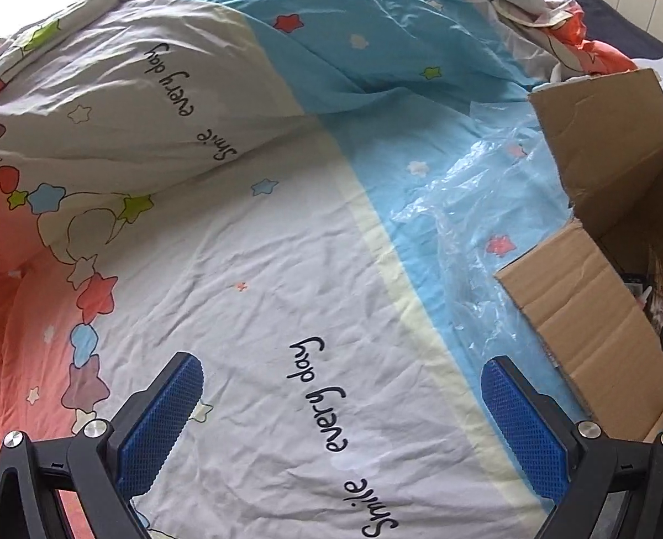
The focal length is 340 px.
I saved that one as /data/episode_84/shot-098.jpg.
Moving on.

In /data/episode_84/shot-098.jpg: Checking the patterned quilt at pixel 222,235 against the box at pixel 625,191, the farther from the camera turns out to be the patterned quilt.
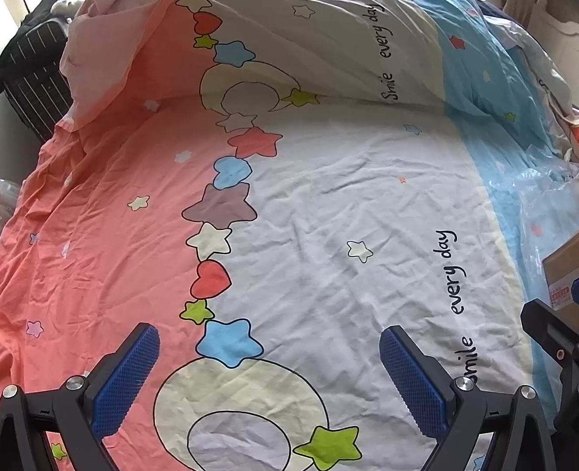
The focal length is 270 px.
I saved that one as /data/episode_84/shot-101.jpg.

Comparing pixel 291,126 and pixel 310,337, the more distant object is pixel 291,126.
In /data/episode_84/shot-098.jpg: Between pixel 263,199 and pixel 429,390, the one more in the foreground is pixel 429,390.
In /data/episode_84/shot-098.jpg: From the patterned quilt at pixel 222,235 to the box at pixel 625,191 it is 44.6 cm.
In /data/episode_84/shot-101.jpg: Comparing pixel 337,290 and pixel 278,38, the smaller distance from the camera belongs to pixel 337,290.
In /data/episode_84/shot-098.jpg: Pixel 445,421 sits 27.6 cm from the camera.
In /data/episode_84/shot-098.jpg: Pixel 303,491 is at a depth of 26.2 cm.
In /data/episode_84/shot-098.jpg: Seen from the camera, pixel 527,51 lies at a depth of 39.5 cm.
